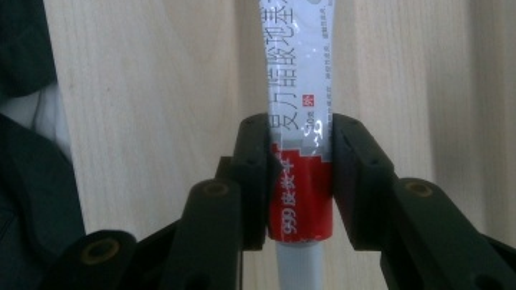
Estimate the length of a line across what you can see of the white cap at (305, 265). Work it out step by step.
Physical size: about 1.3 cm
Edges: (278, 265), (321, 265)
Size in the image = 321 - 278 = 43 px
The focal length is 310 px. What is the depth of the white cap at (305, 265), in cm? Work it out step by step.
Depth = focal length * physical size / size in the image = 310 * 1.3 / 43 = 9.4 cm
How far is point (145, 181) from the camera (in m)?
0.139
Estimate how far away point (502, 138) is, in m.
0.143
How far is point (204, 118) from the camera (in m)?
0.136
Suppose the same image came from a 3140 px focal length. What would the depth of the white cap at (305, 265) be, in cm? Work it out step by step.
Depth = focal length * physical size / size in the image = 3140 * 1.3 / 43 = 94.9 cm
